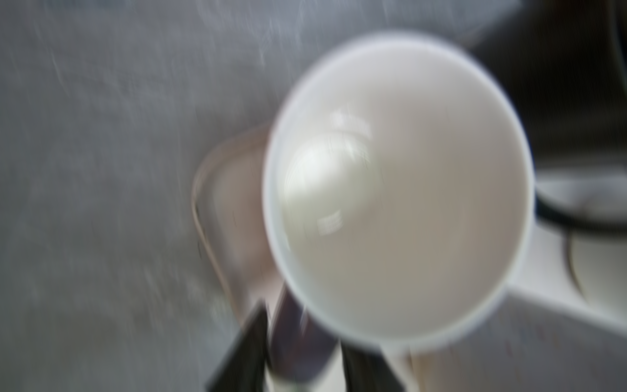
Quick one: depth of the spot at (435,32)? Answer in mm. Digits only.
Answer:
167
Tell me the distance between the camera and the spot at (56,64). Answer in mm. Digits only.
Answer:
134
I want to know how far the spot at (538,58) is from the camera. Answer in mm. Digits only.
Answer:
82
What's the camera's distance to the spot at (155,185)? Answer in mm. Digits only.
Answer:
139
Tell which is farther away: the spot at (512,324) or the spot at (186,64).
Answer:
spot at (186,64)
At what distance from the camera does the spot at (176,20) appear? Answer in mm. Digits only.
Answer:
144
